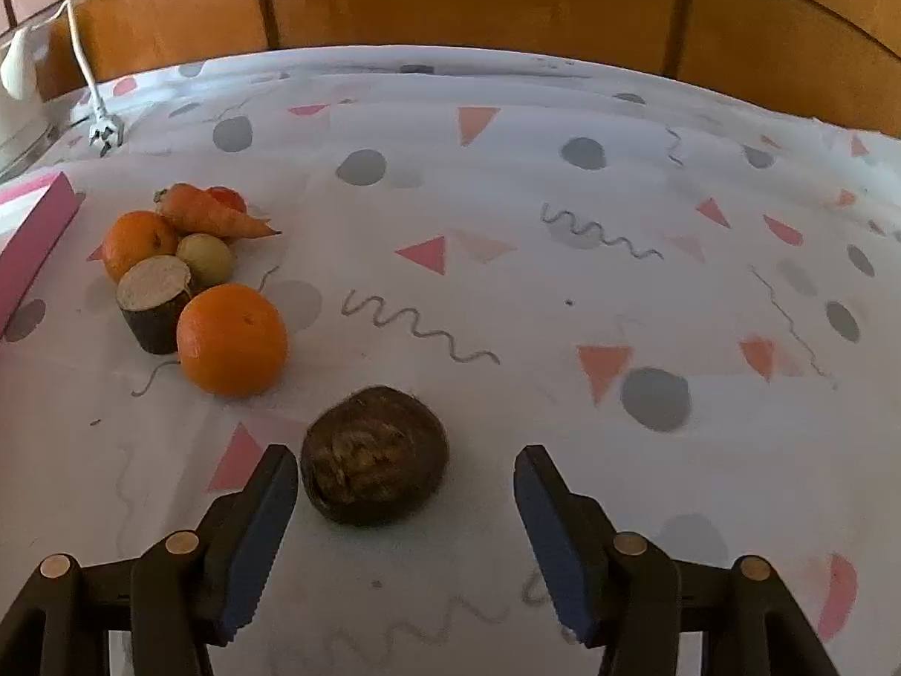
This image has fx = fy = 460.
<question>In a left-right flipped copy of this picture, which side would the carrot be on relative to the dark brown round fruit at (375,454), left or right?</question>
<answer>right</answer>
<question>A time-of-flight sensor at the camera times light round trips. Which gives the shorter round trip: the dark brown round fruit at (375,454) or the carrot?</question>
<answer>the dark brown round fruit</answer>
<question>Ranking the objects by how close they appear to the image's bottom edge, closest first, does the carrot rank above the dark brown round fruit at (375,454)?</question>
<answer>no</answer>
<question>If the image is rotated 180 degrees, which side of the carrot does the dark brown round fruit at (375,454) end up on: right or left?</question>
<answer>left</answer>
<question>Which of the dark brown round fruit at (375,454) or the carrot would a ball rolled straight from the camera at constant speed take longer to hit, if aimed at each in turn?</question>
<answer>the carrot</answer>
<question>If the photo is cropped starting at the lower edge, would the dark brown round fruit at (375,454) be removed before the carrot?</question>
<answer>yes</answer>
